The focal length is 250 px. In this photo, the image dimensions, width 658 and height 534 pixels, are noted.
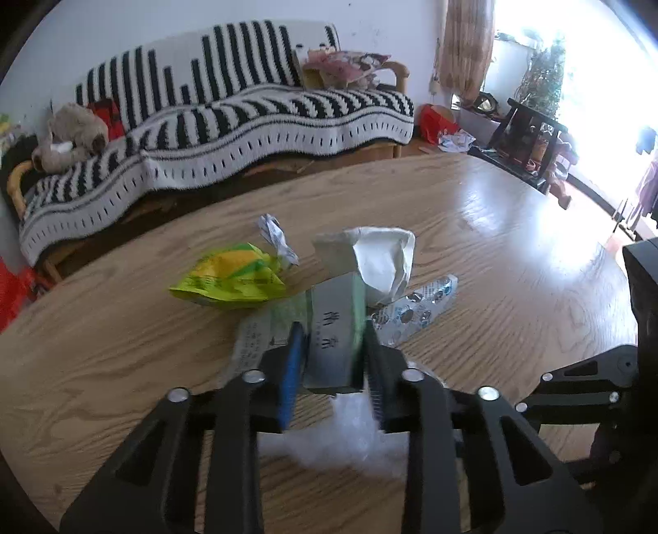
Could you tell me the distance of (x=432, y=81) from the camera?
166.6cm

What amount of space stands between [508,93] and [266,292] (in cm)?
284.3

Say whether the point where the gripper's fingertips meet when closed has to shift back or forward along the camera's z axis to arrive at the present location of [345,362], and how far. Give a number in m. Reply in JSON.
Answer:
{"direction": "back", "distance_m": 0.031}

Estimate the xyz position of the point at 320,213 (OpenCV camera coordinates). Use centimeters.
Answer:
(-1.1, -6.3, 29.1)

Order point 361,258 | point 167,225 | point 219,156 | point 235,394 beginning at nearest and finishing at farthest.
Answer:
point 235,394
point 361,258
point 167,225
point 219,156

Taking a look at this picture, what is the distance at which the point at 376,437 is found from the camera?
0.423 ft

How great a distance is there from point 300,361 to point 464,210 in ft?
1.031

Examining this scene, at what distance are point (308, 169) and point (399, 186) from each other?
0.564m

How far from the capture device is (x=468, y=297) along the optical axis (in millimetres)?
207

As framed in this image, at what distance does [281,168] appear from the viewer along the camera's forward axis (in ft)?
2.577

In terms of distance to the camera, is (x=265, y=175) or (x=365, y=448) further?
(x=265, y=175)

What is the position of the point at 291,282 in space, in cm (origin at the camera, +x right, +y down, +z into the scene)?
(-3.4, 1.3, 21.8)

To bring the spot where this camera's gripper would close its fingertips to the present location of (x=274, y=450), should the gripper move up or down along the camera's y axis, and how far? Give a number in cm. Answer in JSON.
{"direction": "down", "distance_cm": 7.8}

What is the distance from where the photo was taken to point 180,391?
2.56 inches

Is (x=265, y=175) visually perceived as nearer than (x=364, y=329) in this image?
No

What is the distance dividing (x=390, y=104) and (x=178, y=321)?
40.88 inches

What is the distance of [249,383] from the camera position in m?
0.073

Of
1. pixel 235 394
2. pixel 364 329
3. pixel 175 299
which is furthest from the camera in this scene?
pixel 175 299

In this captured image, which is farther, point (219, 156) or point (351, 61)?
point (351, 61)

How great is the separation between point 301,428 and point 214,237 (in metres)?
0.215

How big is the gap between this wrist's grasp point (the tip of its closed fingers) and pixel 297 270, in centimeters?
10.7

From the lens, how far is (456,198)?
1.096 ft

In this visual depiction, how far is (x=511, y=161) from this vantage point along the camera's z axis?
3.546 ft

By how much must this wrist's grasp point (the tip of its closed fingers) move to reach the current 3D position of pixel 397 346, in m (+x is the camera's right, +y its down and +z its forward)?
(0.051, 0.024, 0.046)

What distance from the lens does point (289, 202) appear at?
30.9cm

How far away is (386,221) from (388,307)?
14.6 centimetres

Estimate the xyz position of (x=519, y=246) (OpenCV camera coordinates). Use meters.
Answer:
(0.248, -0.027, 0.263)
